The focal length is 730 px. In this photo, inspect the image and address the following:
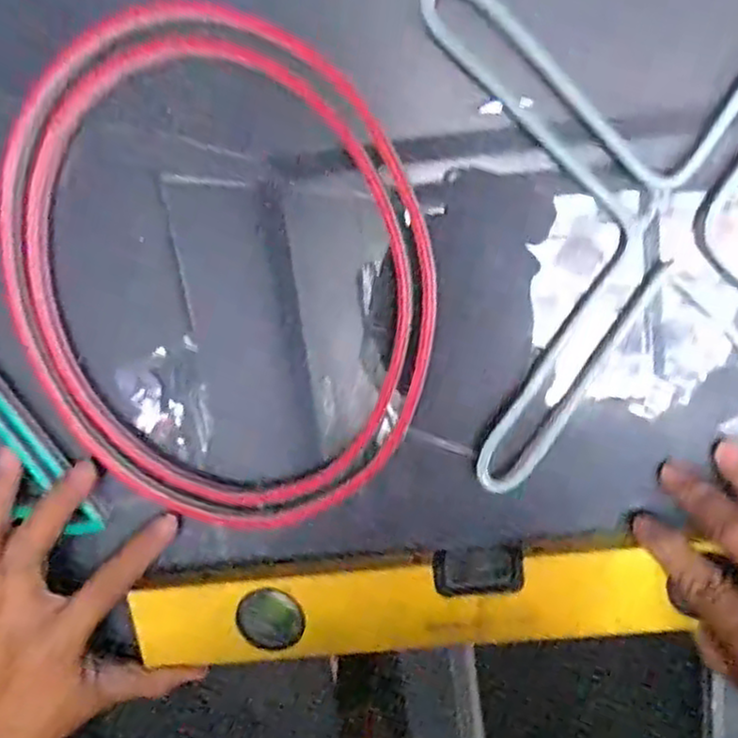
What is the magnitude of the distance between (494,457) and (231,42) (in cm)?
22.1

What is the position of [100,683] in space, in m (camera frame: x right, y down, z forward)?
(-0.148, 0.177, 0.398)

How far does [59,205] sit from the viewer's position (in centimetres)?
38.2

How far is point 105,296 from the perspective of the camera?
0.392 meters

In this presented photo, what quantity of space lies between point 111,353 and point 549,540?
9.88 inches

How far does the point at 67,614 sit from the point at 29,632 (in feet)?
0.068

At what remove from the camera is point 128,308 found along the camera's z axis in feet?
1.296

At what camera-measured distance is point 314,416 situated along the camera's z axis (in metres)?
0.400

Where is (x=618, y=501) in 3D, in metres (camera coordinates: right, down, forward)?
(0.134, 0.073, 0.374)

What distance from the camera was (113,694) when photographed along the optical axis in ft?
1.311

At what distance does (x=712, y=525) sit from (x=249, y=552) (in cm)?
24.2

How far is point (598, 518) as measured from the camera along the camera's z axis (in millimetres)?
377

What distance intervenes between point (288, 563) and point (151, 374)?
0.411 ft

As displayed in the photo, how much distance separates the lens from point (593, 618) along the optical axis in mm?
365

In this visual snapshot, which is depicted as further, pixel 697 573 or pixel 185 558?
pixel 185 558

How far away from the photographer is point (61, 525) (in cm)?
38.9

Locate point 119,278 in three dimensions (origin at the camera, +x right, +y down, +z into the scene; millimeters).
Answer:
(-125, -42, 392)

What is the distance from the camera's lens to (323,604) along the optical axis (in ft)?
1.264

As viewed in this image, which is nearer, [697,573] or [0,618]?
[697,573]

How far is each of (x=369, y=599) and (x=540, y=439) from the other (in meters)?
0.125
